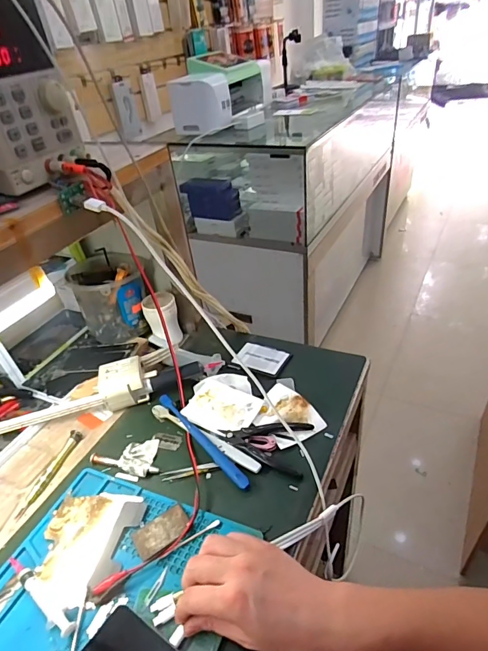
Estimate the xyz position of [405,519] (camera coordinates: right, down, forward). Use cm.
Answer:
(51.0, 61.3, 121.2)

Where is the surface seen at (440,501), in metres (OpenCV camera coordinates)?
(0.626, 0.560, 1.219)

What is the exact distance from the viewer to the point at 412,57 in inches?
92.20

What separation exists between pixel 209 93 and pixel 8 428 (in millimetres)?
1067

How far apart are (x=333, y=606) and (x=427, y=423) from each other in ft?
4.139

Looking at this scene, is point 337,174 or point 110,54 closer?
point 337,174

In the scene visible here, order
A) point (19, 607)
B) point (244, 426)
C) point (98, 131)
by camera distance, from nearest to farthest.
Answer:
point (19, 607) < point (244, 426) < point (98, 131)

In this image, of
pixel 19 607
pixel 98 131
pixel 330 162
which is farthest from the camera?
pixel 98 131

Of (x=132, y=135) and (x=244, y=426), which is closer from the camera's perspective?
(x=244, y=426)

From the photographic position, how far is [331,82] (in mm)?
1751

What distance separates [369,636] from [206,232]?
4.125 ft

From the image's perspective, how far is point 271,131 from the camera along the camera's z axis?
5.266 ft

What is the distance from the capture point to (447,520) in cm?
116.7

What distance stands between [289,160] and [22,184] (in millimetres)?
875

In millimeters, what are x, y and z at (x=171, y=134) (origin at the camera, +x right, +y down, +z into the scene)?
(-228, -601, 1358)

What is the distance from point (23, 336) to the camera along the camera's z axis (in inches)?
30.94

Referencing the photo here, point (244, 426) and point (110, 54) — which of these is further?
point (110, 54)

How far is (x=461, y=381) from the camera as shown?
1.814 metres

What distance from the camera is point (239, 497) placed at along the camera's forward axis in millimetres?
457

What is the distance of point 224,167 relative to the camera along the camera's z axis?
1.905 meters

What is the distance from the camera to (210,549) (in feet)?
1.168

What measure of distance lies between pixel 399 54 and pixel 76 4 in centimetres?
177.0

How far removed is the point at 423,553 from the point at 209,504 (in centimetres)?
100.4
